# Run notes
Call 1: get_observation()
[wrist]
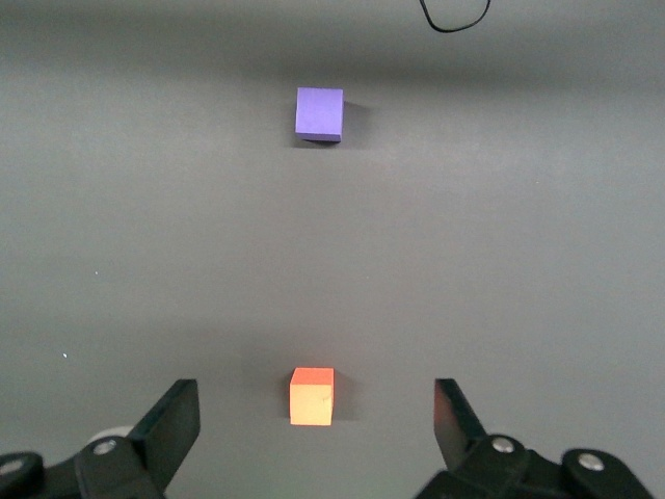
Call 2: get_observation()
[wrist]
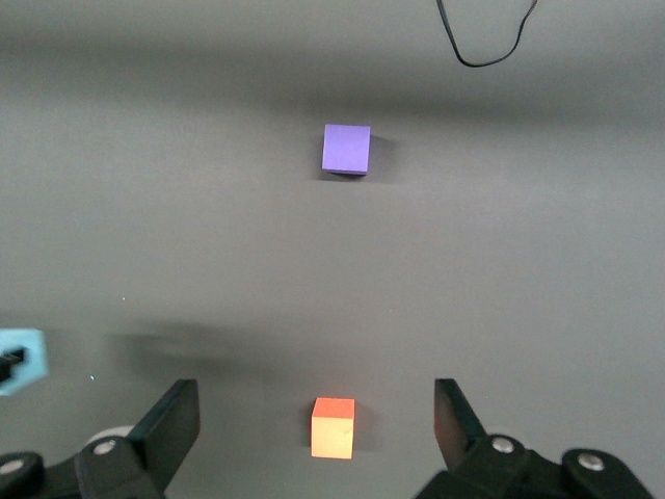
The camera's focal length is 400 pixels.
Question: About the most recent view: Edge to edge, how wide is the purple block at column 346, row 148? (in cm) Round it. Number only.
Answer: 6

